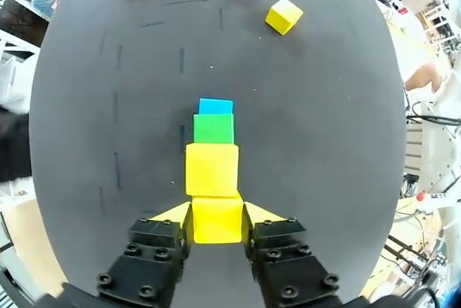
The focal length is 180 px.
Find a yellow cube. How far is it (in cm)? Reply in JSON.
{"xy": [283, 15], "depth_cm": 15.8}
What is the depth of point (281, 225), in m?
0.072
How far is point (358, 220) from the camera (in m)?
0.192
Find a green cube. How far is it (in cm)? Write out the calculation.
Position in the image: (211, 128)
Endpoints: (194, 128), (233, 128)
Size in pixels = 233 - 194 = 39 px
Real size ~ 2.8 cm
Distance = focal length * real size / size in pixels = 180 * 2.8 / 39 = 12.9 cm
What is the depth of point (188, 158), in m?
0.107
